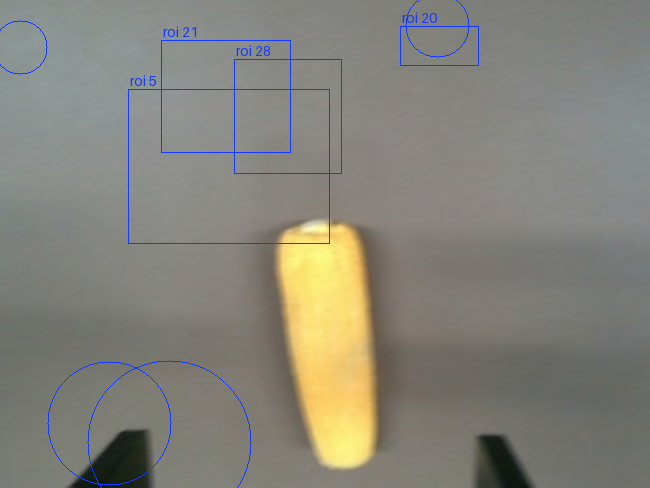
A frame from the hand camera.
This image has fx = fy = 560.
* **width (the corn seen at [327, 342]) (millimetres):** 48
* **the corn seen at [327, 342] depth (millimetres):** 321
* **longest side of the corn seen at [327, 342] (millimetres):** 156
